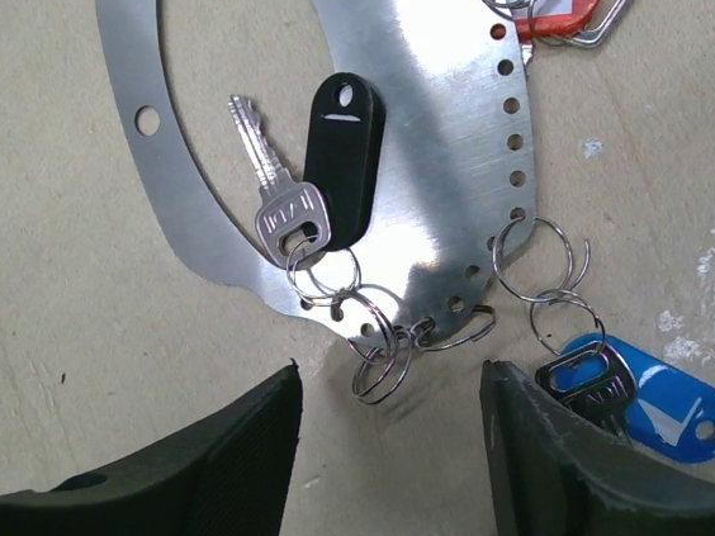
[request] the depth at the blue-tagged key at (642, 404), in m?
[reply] roughly 0.135 metres
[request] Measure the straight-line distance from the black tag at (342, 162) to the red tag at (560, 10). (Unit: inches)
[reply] roughly 2.7 inches
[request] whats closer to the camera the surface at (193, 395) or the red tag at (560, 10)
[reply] the red tag at (560, 10)
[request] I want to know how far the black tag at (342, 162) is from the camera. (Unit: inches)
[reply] roughly 6.0 inches
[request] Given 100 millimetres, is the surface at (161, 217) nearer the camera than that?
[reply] no
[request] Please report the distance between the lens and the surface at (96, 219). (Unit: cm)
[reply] roughly 18.3 centimetres
